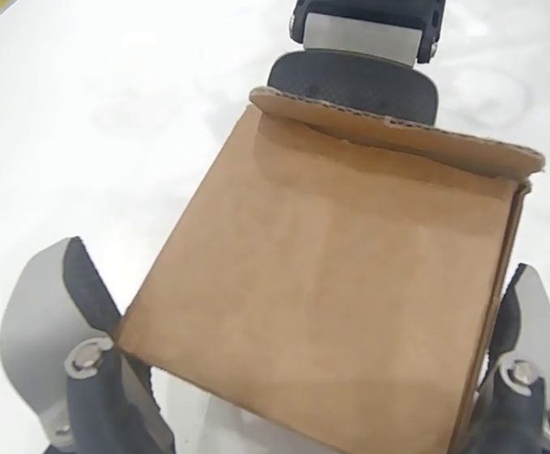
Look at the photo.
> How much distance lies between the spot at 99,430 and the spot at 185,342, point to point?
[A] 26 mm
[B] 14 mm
A
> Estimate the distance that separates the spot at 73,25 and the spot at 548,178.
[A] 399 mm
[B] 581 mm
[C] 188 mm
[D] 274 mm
A
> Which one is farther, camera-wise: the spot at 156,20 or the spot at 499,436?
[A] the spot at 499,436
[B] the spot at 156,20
B
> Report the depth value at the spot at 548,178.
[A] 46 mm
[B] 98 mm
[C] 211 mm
C
